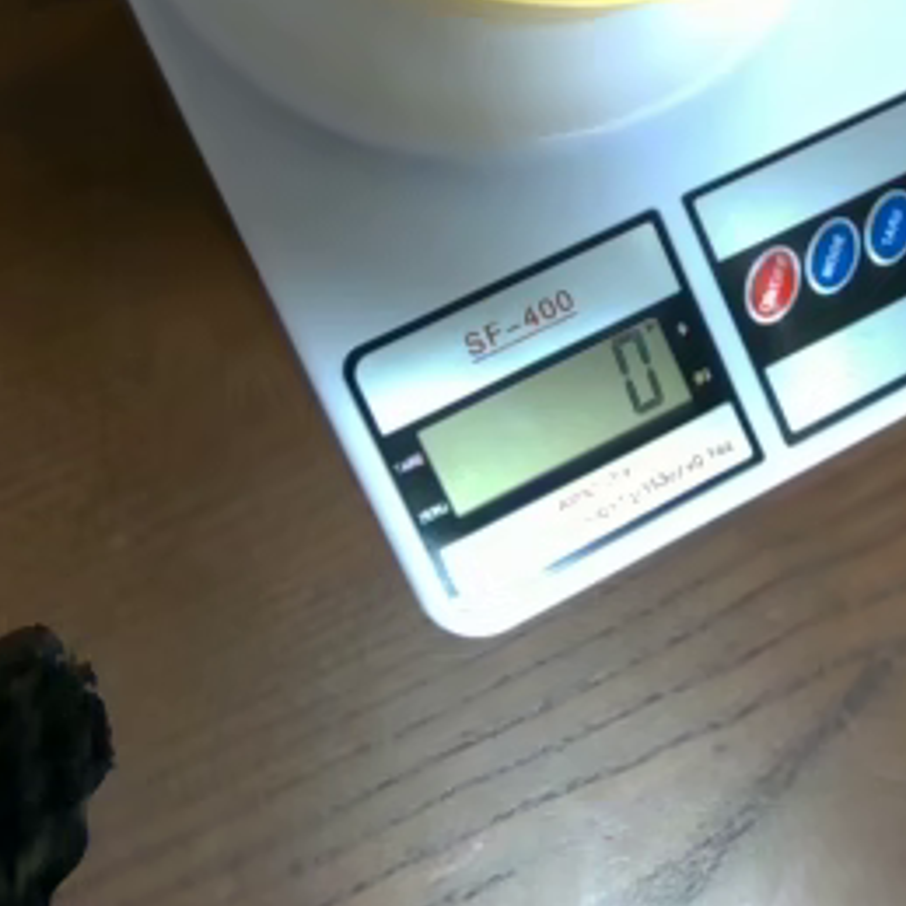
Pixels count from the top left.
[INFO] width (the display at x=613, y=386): 0.7 inches
